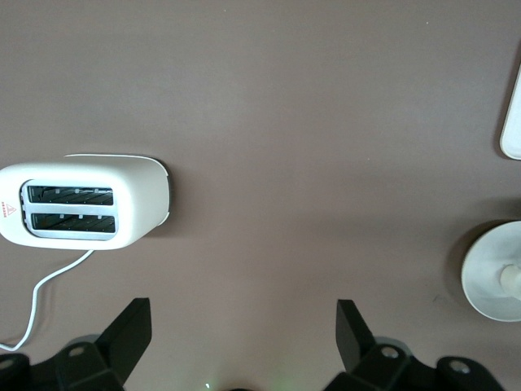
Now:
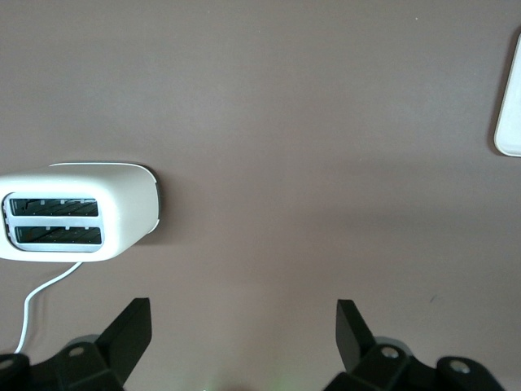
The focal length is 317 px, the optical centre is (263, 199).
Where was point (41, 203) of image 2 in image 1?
[56, 191]
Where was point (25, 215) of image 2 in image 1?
[42, 202]
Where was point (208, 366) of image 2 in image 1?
[212, 358]
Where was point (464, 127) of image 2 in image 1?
[471, 130]
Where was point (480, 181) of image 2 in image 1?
[485, 183]
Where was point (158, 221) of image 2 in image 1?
[168, 213]
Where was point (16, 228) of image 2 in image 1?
[32, 215]
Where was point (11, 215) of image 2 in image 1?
[28, 202]
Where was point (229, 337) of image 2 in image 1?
[234, 330]
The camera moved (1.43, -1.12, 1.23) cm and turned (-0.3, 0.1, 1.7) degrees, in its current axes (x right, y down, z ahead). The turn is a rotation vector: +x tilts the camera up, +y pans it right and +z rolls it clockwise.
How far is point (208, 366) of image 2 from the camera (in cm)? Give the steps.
Match in image 1: (212, 358)
Lens distortion: small
Without the rotation = (212, 358) rotated by (0.3, -0.1, -1.7) degrees = (216, 357)
Parallax in y = 357 - 366 = -9 px, too small to triangulate
Depth by eye ≈ 67.5 cm
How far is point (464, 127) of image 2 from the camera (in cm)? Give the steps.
Match in image 1: (471, 130)
Lens distortion: small
Without the rotation = (471, 130) rotated by (0.3, -0.1, -1.7) degrees = (468, 122)
Parallax in y = 122 - 127 = -5 px, too small to triangulate
Depth by eye ≈ 54.9 cm
